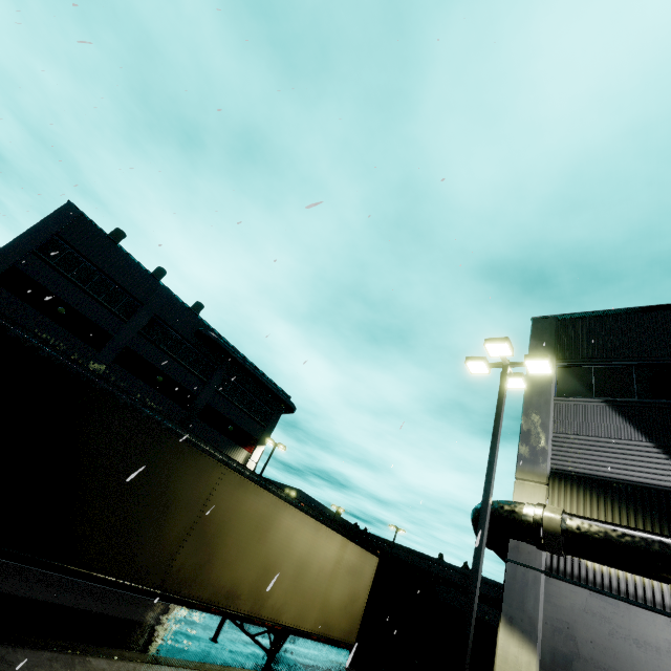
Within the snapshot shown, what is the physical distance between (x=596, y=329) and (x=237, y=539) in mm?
14979

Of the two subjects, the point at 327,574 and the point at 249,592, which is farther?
the point at 327,574

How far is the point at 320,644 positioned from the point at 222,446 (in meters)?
18.2

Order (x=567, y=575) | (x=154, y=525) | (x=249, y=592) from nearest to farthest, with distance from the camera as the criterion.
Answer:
(x=154, y=525)
(x=249, y=592)
(x=567, y=575)

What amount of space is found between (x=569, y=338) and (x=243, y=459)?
93.0 feet

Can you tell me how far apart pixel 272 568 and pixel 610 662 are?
27.7 ft

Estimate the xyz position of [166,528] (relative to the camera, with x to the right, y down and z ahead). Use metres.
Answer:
(-3.43, 3.92, 6.80)

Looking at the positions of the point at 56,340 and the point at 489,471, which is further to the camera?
the point at 56,340

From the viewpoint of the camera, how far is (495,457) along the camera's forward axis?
8.99 meters

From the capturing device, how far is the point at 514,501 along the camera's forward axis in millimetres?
10172

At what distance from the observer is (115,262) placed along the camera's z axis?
25.2 meters

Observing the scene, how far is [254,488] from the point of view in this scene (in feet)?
27.6

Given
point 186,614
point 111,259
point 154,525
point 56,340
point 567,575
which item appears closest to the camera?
point 154,525

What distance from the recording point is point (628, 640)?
8.11 m

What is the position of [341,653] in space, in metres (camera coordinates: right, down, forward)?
(0.27, 14.96, 15.77)

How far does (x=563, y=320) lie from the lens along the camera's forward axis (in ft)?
48.3

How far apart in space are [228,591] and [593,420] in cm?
1235

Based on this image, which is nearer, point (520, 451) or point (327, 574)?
point (327, 574)

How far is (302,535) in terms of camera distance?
372 inches

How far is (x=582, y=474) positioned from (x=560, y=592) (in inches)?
137

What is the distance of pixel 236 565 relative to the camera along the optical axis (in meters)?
7.88

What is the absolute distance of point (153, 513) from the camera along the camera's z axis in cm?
665

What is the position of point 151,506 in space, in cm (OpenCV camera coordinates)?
(-364, 339, 663)
